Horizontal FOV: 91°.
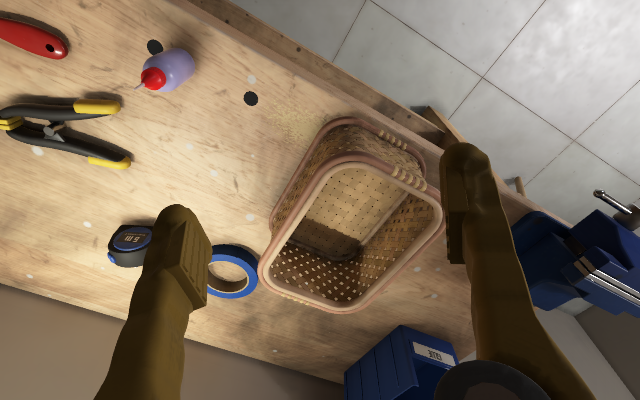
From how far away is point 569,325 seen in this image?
1.793 meters

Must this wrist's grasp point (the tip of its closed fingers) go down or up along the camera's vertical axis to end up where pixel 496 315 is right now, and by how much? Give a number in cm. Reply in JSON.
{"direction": "down", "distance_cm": 2.2}

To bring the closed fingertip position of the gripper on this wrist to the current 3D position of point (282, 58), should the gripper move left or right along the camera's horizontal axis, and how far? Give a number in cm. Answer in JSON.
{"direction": "left", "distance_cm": 4.7}

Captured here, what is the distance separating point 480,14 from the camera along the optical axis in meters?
1.037

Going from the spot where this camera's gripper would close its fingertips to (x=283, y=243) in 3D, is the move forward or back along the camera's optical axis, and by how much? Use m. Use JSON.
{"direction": "forward", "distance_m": 0.252}

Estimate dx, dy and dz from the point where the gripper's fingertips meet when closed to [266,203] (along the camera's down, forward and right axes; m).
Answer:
(0.004, 0.359, -0.082)

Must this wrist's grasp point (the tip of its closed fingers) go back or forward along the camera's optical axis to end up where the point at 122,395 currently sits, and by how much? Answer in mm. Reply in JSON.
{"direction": "back", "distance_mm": 67}

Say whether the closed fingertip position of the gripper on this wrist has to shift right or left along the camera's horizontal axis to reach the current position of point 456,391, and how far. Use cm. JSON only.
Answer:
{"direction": "right", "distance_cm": 2.4}

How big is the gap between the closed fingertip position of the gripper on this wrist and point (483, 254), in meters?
0.072

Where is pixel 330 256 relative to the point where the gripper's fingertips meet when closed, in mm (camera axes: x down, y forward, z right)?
(95, 404, 19)

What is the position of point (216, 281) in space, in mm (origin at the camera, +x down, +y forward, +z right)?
(150, 584, -190)

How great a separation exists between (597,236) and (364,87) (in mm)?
674

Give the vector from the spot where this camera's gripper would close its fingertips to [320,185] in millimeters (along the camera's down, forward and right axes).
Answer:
(-17, 204, 2)

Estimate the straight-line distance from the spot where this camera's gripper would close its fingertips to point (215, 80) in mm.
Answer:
321

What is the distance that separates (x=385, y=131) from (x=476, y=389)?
39.9cm

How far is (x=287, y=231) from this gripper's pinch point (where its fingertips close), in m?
0.247

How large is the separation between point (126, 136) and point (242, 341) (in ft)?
1.622

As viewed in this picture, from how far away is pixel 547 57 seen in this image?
1108mm

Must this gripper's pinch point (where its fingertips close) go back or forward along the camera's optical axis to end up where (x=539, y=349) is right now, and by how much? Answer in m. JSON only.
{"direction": "back", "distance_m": 0.079}

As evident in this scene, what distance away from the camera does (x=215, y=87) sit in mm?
396
